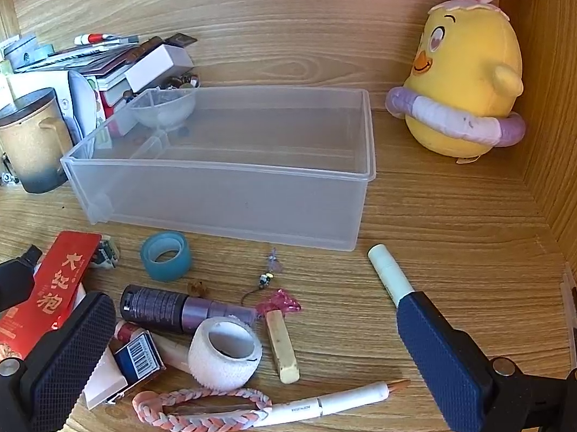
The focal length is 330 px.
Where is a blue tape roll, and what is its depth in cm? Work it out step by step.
Location: (166, 242)
Endpoints: (144, 265), (189, 247)
Span in the image = √((189 − 144)² + (265 − 247)²) = 48 px
Physical span ≈ 3.7 cm
Depth = focal length × physical span / span in the image = 330 × 3.7 / 48 = 25.4 cm
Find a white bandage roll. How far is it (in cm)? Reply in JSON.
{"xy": [217, 369], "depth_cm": 15.3}
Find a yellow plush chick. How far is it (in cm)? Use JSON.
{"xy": [455, 100], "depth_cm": 25.9}
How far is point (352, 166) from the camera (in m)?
0.332
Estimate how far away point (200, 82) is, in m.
0.473
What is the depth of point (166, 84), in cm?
42.7
